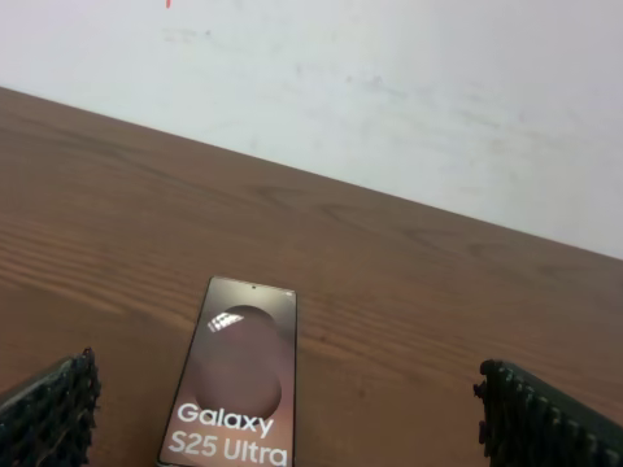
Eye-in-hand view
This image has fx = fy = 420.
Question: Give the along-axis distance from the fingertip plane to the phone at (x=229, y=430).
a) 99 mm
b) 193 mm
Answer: a) 99 mm

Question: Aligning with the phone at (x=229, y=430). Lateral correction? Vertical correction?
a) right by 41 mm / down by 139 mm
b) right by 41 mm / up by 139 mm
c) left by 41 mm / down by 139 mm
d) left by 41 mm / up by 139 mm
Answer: c) left by 41 mm / down by 139 mm

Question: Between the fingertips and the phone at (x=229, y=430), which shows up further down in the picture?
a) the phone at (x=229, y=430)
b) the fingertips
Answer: a) the phone at (x=229, y=430)

